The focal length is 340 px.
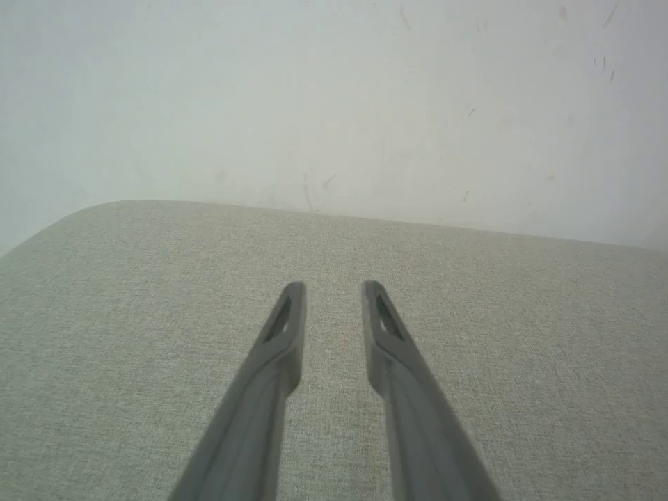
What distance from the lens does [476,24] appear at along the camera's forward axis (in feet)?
1.407

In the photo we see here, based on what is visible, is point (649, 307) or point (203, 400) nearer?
point (203, 400)

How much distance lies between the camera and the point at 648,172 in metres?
0.519

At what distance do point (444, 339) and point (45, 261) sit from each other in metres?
0.360

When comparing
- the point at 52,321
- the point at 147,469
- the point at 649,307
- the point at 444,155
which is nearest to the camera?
the point at 147,469

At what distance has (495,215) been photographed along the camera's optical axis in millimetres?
588

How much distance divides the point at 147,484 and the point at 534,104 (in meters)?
0.592

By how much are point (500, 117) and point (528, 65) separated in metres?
0.075

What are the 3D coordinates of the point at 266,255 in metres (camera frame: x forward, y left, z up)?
(0.337, 0.065, -0.005)

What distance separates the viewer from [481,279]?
0.322 meters

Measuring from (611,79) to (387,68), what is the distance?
318 millimetres

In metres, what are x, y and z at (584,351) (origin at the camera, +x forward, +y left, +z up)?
(0.246, -0.186, -0.075)

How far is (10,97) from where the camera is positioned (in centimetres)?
53.3

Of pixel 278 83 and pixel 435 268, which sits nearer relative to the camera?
pixel 435 268

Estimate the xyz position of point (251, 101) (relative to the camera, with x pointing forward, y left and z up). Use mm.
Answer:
(517, 125, 227)

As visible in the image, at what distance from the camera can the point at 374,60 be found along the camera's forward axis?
465 millimetres

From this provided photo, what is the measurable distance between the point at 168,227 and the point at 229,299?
164 mm

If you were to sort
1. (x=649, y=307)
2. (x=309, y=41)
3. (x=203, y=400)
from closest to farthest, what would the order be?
(x=203, y=400)
(x=649, y=307)
(x=309, y=41)

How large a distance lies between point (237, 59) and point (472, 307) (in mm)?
453

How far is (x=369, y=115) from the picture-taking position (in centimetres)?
51.3

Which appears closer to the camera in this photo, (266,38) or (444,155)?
(266,38)

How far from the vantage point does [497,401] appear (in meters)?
0.207

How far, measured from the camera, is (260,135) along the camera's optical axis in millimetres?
547
